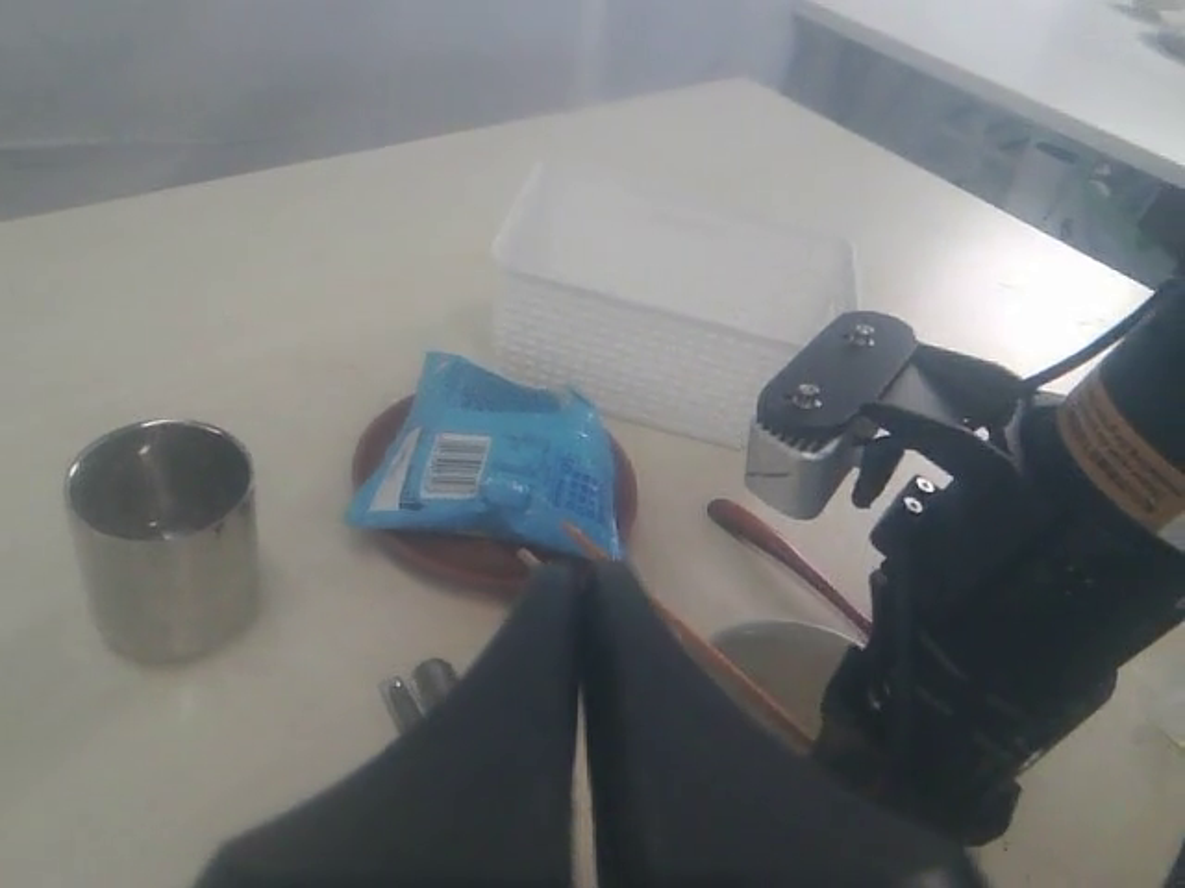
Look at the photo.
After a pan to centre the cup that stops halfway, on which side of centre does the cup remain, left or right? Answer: Left.
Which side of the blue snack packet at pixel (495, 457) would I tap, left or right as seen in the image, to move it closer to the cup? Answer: Right.
